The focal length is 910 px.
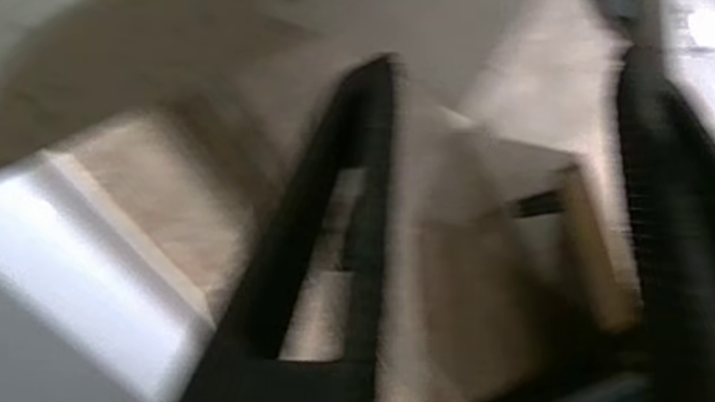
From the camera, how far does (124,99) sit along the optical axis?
0.527 feet

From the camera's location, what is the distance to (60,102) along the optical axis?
161 millimetres

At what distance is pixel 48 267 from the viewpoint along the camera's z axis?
0.518 m

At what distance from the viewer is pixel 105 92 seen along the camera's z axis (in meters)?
0.159

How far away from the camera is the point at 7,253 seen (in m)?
0.511

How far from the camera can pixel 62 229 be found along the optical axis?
1.636 feet

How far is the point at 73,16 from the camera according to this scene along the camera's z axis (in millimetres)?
149

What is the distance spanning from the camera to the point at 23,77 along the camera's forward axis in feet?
0.515

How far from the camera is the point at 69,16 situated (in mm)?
149
